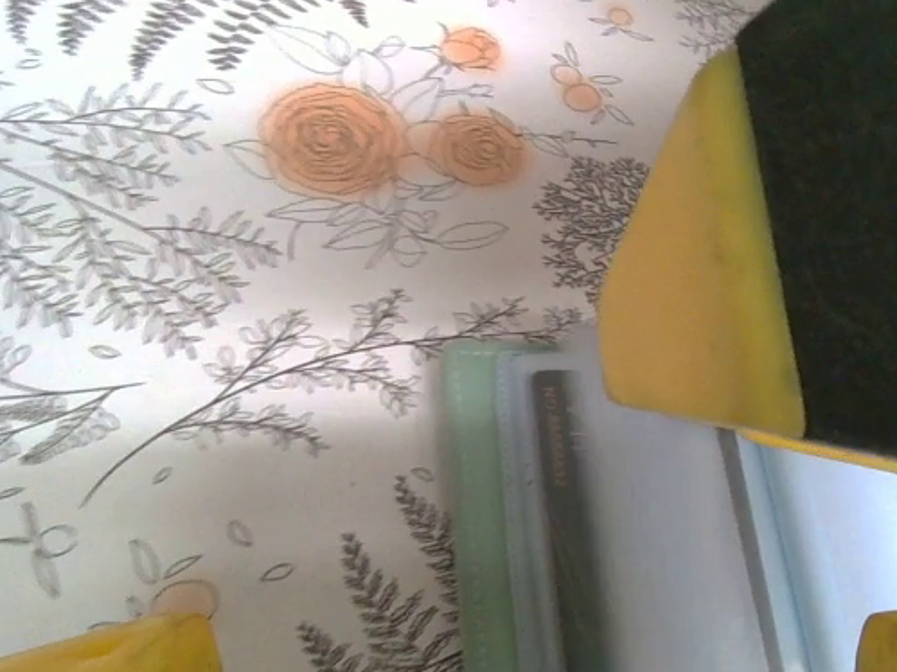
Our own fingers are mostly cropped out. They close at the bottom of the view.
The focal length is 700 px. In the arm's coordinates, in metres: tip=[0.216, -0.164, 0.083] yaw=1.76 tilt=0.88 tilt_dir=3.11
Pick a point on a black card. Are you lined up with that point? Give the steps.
Black card: at (572, 563)
Where the gripper would land if it went straight down: (487, 657)
Gap right in the picture: about 0.019 m
Gap up in the picture: about 0.020 m
Picture right, in the arm's axes = (cos(yaw), sin(yaw)) = (cos(1.76), sin(1.76)) = (-0.188, 0.982)
Picture up, in the arm's axes = (-sin(yaw), cos(yaw)) = (-0.982, -0.188)
Move = gap right * picture right + gap up * picture up = 0.019 * (-0.188, 0.982) + 0.020 * (-0.982, -0.188) = (-0.023, 0.015) m
Target = tip + move = (0.216, -0.164) + (-0.023, 0.015) = (0.193, -0.149) m
Distance to move = sqrt((-0.023)^2 + 0.015^2) = 0.027 m
Lined up (within 0.02 m)? 0.027 >= 0.02, so no
